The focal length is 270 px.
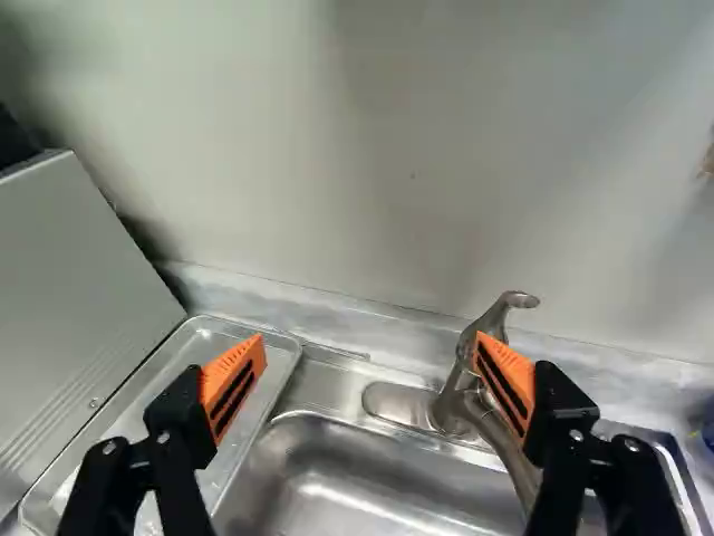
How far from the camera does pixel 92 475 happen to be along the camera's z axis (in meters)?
0.089

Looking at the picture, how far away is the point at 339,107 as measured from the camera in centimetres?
24.8

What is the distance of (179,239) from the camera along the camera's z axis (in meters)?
0.447

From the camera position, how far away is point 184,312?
47.6 cm

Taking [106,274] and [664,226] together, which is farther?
[106,274]

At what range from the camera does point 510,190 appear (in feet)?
0.849

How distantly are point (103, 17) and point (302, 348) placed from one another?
461mm

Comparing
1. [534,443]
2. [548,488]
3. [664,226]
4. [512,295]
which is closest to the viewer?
[548,488]

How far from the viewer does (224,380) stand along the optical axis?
0.432 ft

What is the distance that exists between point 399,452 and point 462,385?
0.552 ft

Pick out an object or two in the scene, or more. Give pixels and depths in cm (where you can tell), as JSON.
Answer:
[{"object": "wall", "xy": [391, 168], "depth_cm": 27.5}, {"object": "tray", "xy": [143, 400]}]

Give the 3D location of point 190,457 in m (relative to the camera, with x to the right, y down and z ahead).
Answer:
(-0.067, 0.066, 0.098)

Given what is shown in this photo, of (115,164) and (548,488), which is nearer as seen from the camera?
(548,488)

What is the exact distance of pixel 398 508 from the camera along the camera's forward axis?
0.451m

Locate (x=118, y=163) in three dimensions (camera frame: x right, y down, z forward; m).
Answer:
(-0.352, -0.167, 0.366)

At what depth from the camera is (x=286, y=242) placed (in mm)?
385

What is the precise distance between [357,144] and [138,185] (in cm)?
34.9

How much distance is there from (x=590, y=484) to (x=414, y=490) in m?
0.426
